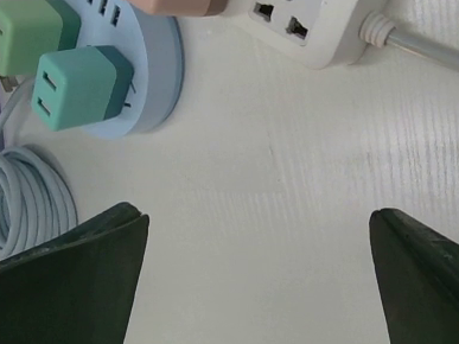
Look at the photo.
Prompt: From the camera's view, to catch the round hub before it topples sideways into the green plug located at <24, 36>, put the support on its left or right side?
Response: Left

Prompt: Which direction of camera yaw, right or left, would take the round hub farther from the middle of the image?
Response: Right

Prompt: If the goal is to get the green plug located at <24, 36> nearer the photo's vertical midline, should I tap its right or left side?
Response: Left

